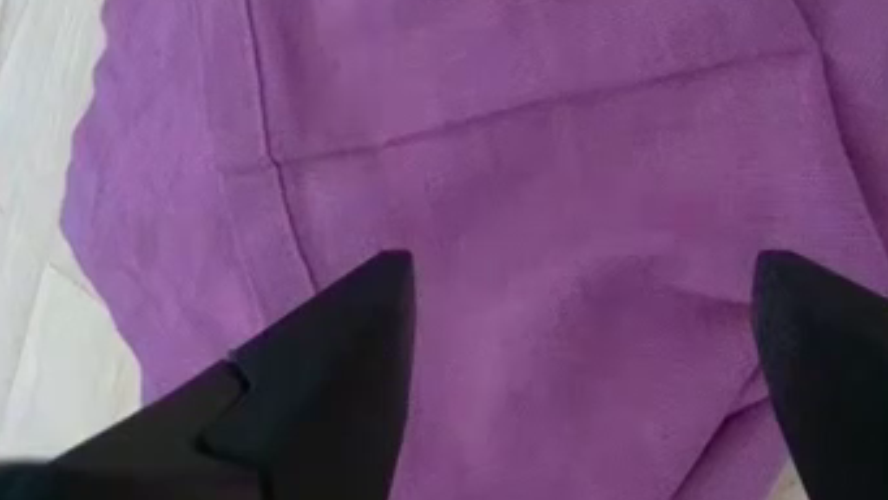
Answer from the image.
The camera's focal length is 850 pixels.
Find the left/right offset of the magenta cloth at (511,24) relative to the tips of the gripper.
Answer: Left: 1.1 cm
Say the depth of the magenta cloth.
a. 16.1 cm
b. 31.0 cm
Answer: a. 16.1 cm
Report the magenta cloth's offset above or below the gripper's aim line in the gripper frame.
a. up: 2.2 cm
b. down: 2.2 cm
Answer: a. up: 2.2 cm
